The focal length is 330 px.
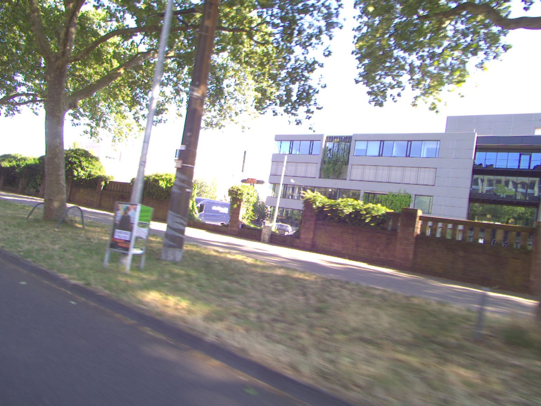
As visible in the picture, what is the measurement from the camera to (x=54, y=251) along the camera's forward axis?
7.19 m

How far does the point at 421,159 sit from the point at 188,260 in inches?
1748

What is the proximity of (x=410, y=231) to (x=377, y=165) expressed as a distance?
37.8 meters

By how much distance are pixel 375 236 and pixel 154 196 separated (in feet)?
50.7

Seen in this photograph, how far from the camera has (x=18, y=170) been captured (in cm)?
3463

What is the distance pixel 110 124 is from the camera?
28.2 metres

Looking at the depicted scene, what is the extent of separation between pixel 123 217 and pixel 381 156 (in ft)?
156

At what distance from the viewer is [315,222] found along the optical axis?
16.2 m

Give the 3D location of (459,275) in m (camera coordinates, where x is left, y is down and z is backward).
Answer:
(-7.33, 2.71, -12.46)

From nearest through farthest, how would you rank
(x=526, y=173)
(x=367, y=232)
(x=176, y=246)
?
(x=176, y=246) < (x=367, y=232) < (x=526, y=173)

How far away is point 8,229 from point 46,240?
159 cm

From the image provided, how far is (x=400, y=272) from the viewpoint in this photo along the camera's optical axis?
12.7 m

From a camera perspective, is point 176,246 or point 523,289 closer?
point 176,246

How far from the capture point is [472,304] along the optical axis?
8.01 m

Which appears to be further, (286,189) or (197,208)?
(286,189)

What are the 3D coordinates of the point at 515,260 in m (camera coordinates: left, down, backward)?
(-8.88, 1.98, -11.57)

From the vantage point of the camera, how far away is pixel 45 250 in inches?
286

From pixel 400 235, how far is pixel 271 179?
4677cm

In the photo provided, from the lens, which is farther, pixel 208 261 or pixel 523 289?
pixel 523 289

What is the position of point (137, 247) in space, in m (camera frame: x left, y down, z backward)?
(2.48, 0.81, -6.38)

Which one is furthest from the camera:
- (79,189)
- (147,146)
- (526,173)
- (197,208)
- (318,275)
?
(526,173)

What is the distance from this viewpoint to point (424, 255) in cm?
1329

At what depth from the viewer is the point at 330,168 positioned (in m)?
53.8
